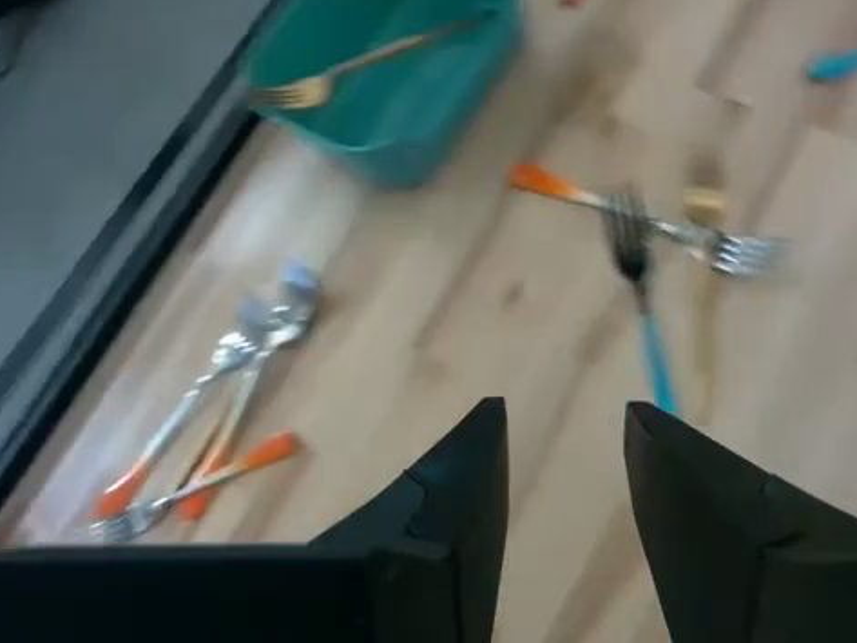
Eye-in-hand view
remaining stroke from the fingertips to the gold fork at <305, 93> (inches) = 14.4
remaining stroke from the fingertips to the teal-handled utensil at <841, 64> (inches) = 14.0
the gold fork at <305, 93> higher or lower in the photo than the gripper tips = higher
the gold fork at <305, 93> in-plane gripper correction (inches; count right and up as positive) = (-6.5, +2.7)
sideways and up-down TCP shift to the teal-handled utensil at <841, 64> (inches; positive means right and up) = (+8.7, +3.5)
